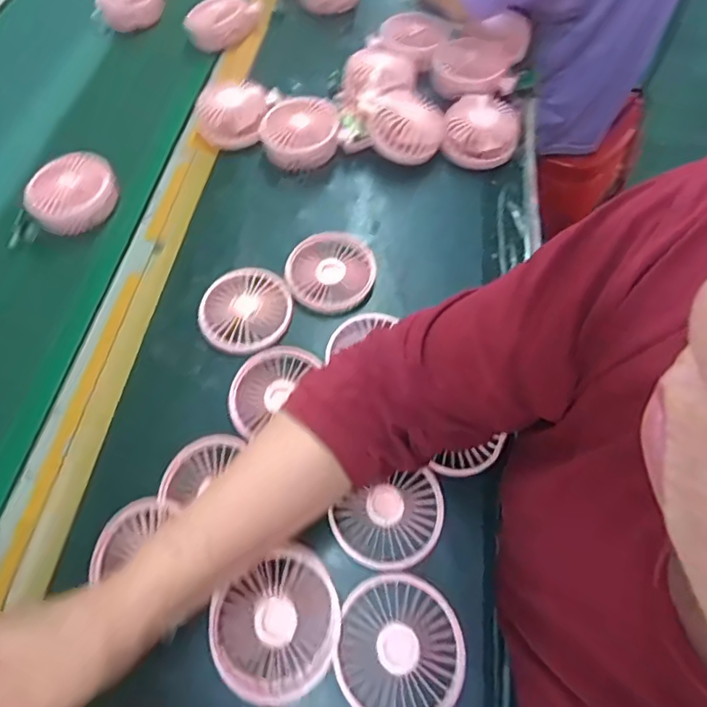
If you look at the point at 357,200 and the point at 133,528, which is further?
the point at 357,200

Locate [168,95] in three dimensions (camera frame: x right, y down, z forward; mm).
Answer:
(-257, -359, 712)

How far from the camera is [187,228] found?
565 millimetres

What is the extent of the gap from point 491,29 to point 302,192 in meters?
0.332

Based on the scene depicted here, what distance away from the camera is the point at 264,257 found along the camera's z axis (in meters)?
0.563

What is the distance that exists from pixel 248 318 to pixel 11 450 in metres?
0.321

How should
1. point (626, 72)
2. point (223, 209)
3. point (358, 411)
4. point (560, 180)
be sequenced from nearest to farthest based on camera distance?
point (358, 411)
point (223, 209)
point (626, 72)
point (560, 180)

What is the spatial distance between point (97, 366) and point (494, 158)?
1.538 ft

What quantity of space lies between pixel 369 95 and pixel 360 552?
1.580ft

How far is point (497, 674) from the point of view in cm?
41.6

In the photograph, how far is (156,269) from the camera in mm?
545

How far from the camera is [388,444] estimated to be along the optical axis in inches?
15.28

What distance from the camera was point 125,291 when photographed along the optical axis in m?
0.546

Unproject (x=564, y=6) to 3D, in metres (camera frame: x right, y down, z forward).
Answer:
(0.288, -0.473, 0.696)

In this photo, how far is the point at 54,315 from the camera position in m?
0.669

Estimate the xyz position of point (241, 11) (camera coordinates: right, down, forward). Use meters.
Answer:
(-0.156, -0.475, 0.701)

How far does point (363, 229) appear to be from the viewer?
23.21 inches

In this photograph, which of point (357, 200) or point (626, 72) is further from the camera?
point (626, 72)

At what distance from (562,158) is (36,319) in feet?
2.776

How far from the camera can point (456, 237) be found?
583 mm

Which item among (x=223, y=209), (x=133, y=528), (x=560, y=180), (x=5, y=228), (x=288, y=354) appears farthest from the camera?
(x=560, y=180)

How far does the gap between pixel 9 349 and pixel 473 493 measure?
1.774 ft

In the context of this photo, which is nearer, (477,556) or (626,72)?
(477,556)
